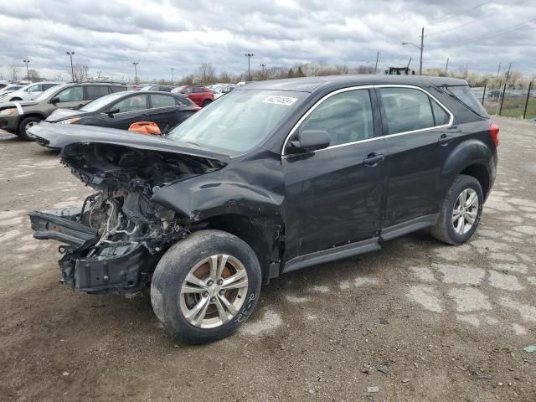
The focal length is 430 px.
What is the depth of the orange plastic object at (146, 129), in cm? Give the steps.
Edge pixels: (127, 129), (161, 132)
True span ~ 35.3 cm
Span in pixels = sqrt((161 - 127)**2 + (132 - 129)**2) = 34 px
Distance from the camera = focal length * true span / span in pixels = 430 * 35.3 / 34 = 446.4 cm
